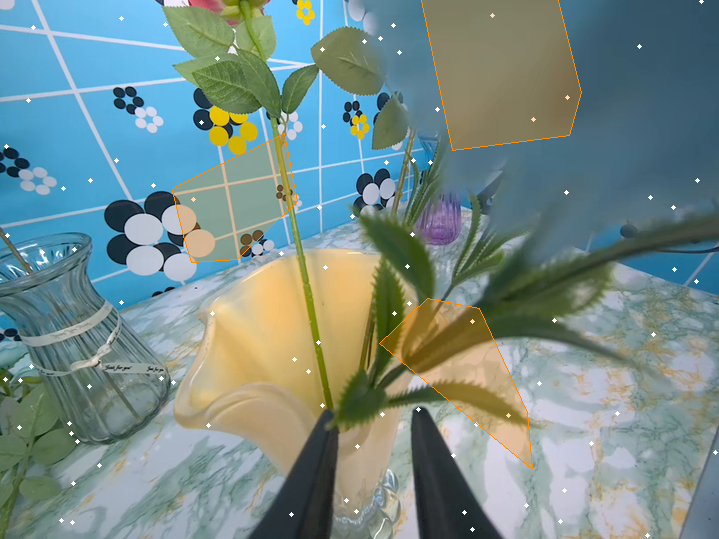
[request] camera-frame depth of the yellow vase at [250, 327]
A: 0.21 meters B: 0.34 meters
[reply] A
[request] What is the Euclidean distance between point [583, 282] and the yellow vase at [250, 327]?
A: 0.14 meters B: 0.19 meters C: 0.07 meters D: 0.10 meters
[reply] B
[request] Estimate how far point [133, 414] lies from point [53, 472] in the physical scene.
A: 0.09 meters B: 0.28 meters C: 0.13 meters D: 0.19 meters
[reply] A
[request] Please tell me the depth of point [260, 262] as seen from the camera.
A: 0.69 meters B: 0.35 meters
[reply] A
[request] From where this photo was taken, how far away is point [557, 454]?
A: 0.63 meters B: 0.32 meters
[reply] B
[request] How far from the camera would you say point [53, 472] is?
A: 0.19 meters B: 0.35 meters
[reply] B
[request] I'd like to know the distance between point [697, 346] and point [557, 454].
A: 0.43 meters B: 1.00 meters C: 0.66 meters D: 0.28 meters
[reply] D
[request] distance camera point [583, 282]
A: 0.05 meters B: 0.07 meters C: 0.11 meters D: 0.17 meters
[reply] B
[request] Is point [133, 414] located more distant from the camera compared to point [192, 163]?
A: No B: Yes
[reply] A
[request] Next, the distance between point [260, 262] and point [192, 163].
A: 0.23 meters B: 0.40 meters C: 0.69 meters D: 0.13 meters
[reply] A
